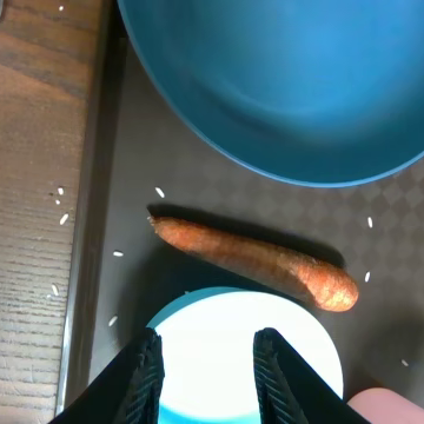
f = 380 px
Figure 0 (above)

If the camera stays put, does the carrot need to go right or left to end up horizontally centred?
left
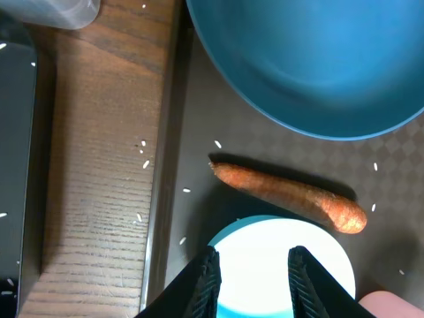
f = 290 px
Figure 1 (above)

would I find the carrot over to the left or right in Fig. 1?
right
